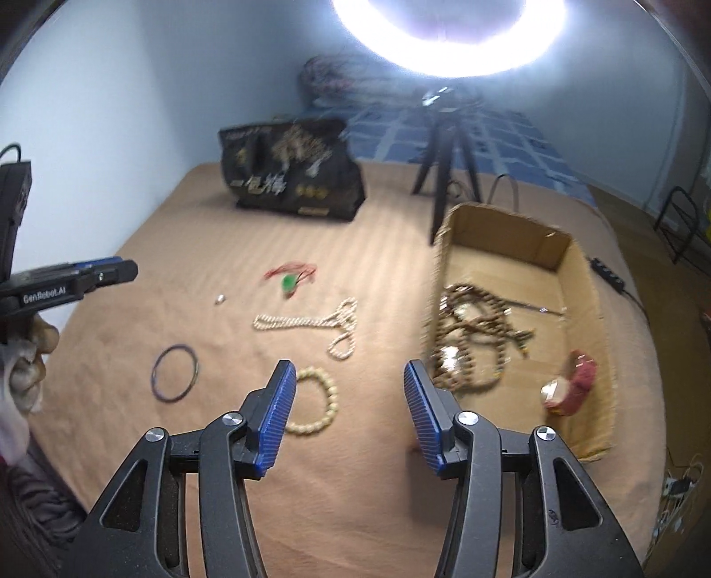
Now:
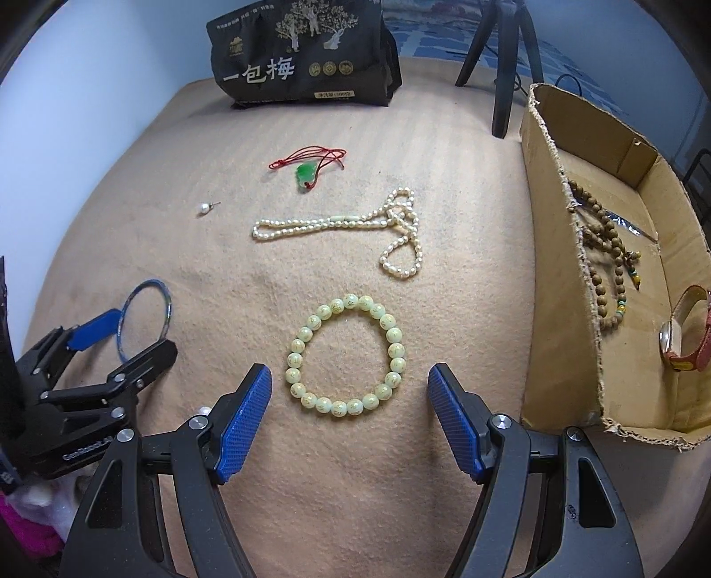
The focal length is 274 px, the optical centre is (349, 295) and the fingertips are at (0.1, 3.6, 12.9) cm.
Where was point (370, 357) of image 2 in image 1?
[318, 402]
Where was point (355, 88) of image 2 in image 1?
[329, 206]
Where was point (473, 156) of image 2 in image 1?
[404, 269]
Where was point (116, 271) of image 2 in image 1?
[149, 331]
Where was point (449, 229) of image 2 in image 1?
[375, 326]
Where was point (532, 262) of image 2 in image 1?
[429, 347]
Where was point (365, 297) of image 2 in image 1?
[318, 369]
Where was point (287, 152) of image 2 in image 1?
[277, 262]
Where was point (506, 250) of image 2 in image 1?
[411, 341]
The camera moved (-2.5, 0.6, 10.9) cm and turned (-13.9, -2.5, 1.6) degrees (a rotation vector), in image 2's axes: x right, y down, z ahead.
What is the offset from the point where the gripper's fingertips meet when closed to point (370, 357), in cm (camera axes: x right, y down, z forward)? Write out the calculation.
Same point in image 1: (318, 402)
Lens distortion: too large to triangulate
Depth ≈ 13.1 cm
Right of the camera = (x - centre x) × depth / focal length = (370 - 349) × 13.1 / 274 = 1.0 cm
Down from the camera = (y - centre y) × depth / focal length = (357 - 295) × 13.1 / 274 = 3.0 cm
Offset = (right, down, depth) - fingertips = (1.0, 3.0, 13.1) - (0.1, 3.6, 12.9) = (0.9, -0.6, 0.2) cm
Would closing now pinch that exact spot? yes
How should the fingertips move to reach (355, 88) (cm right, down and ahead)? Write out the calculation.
Same point in image 1: (329, 206)
Lens distortion: too large to triangulate
Depth ≈ 22.5 cm
Right of the camera ≈ 0.6 cm
Down from the camera ≈ -21.4 cm
Offset = (right, down, depth) - fingertips = (0.6, -21.4, 22.5) - (0.1, 3.6, 12.9) = (0.5, -25.0, 9.6) cm
Would closing now pinch that exact spot? no
